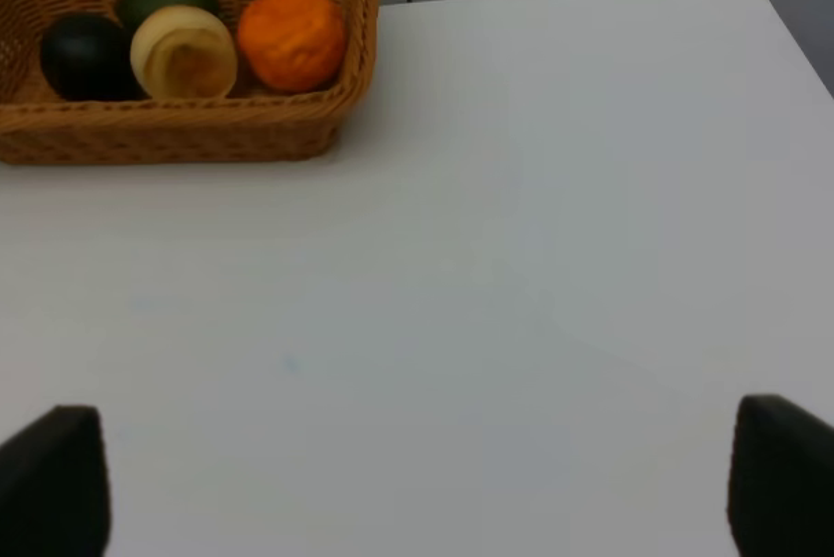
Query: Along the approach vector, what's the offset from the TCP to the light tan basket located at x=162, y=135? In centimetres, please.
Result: 40.4
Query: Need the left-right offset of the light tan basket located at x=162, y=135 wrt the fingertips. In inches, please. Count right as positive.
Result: -5.8
